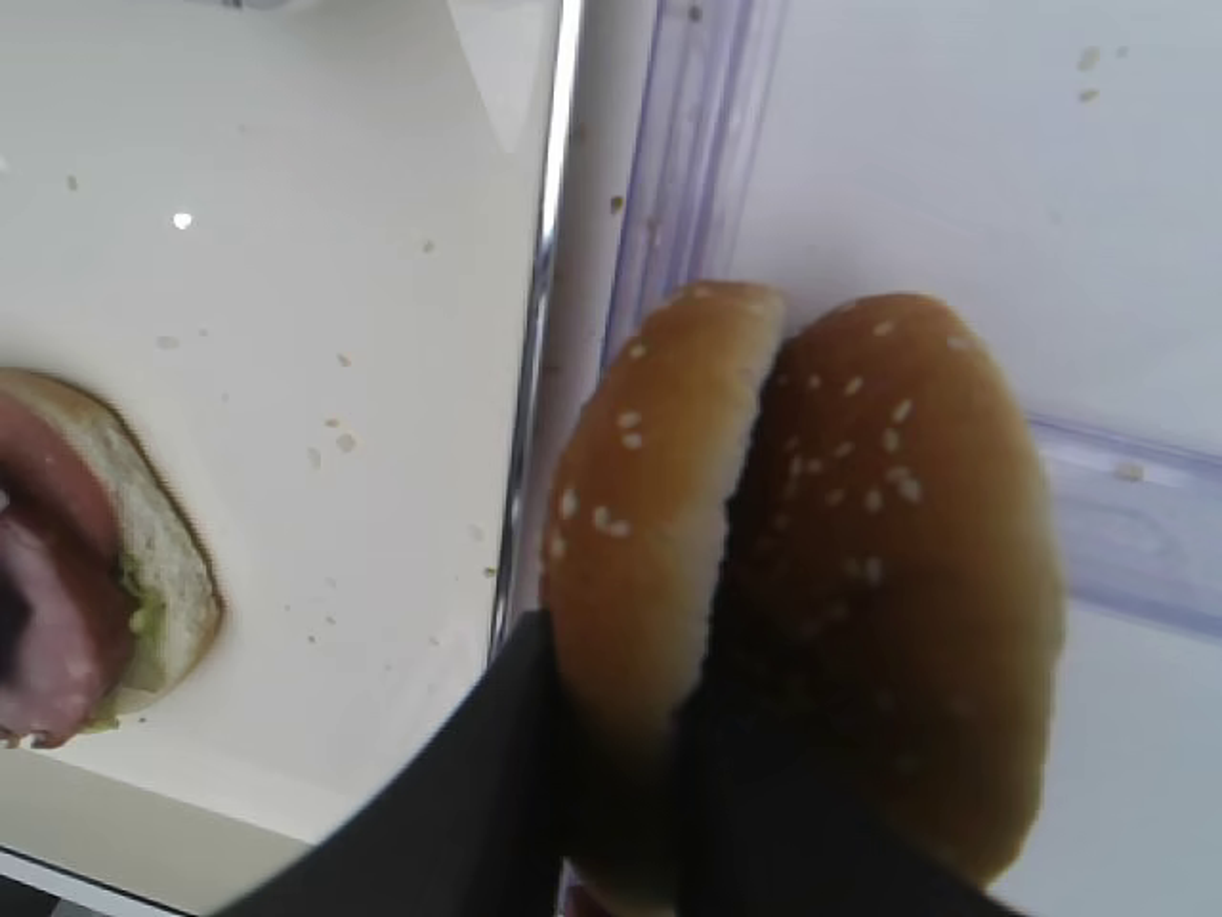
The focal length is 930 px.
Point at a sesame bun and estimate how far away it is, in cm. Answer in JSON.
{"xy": [652, 463], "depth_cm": 9.9}
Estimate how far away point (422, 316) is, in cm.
18.5
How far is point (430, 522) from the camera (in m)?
0.20
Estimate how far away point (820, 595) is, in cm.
11.0
